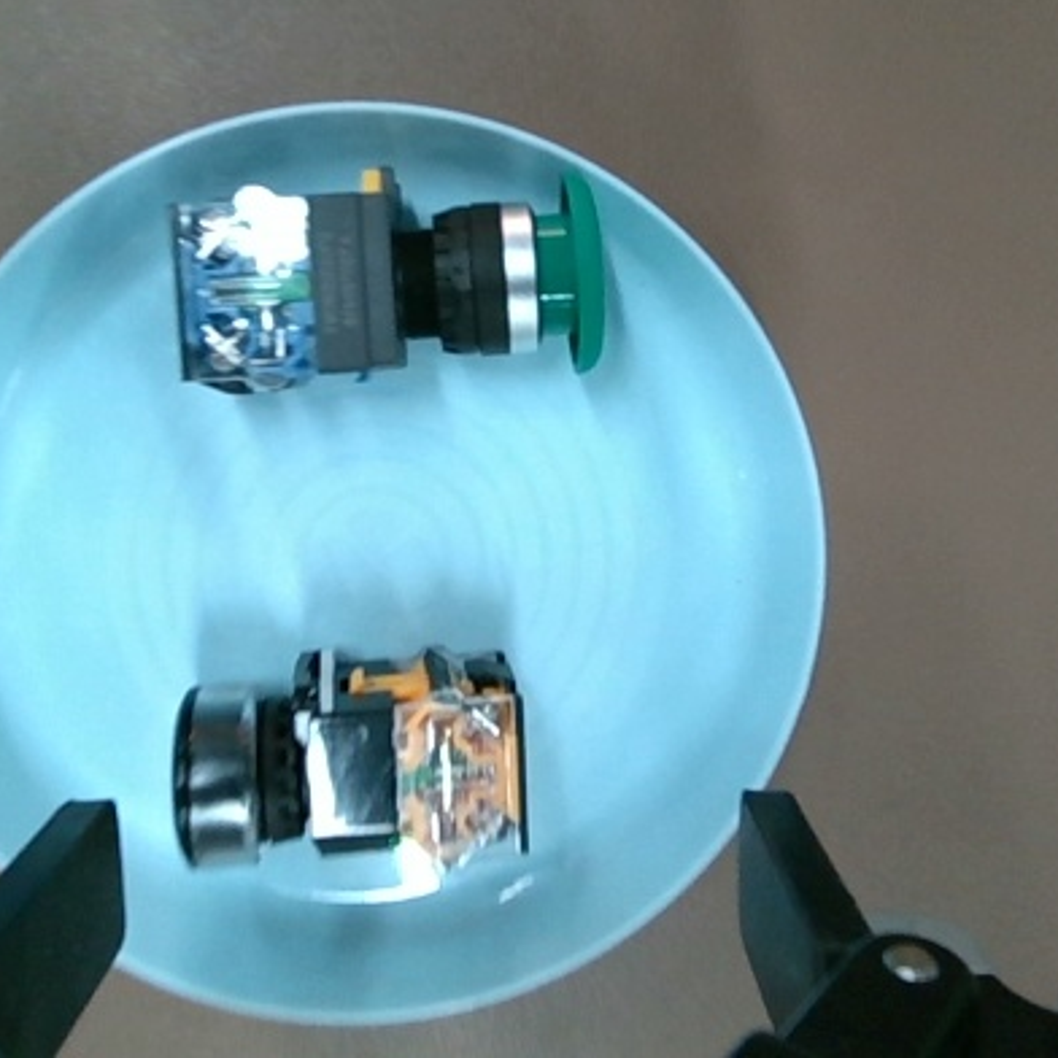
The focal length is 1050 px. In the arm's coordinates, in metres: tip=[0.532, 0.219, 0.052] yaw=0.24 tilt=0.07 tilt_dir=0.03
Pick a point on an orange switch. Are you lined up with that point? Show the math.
Orange switch: pixel (376, 754)
Going straight down, the gripper lands at: (436, 731)
Error right in the picture ≈ -0.012 m
Error up in the picture ≈ -0.003 m
Picture right, in the arm's axes = (cos(yaw), sin(yaw)) = (cos(0.24), sin(0.24)) = (0.971, 0.238)
Picture up, in the arm's axes = (-sin(yaw), cos(yaw)) = (-0.238, 0.971)
Move = error right * picture right + error up * picture up = -0.012 * (0.971, 0.238) + (-0.003) * (-0.238, 0.971) = (-0.011, -0.006) m
Goal = tip + move = (0.532, 0.219) + (-0.011, -0.006) = (0.521, 0.213) m
Distance to move = sqrt((-0.011)^2 + (-0.006)^2) = 0.013 m
Lined up (within 0.02 m)? 0.013 < 0.02, so yes
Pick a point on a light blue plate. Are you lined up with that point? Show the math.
Light blue plate: pixel (76, 573)
Going straight down, the gripper lands at: (436, 731)
Error right in the picture ≈ -0.075 m
Error up in the picture ≈ 0.027 m
Picture right, in the arm's axes = (cos(yaw), sin(yaw)) = (cos(0.24), sin(0.24)) = (0.971, 0.238)
Picture up, in the arm's axes = (-sin(yaw), cos(yaw)) = (-0.238, 0.971)
Move = error right * picture right + error up * picture up = -0.075 * (0.971, 0.238) + 0.027 * (-0.238, 0.971) = (-0.079, 0.008) m
Goal = tip + move = (0.532, 0.219) + (-0.079, 0.008) = (0.453, 0.227) m
Distance to move = sqrt((-0.079)^2 + 0.008^2) = 0.079 m
Lined up (within 0.02 m)? 0.079 >= 0.02, so no
